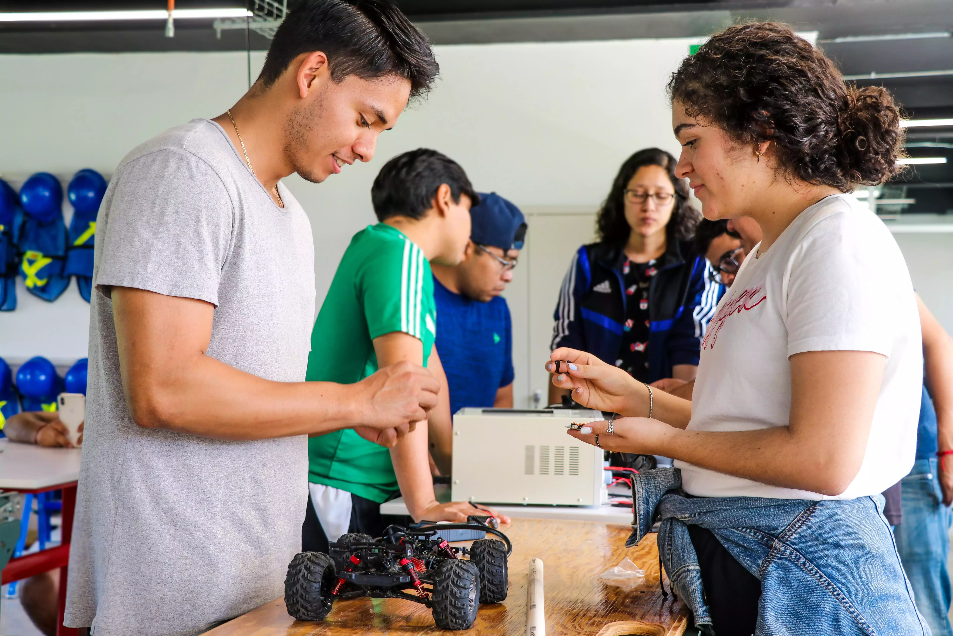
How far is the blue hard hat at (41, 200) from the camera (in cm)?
446.9
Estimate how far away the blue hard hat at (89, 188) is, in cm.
453.9
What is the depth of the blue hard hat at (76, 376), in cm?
434.4
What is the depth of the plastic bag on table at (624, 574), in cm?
116.3
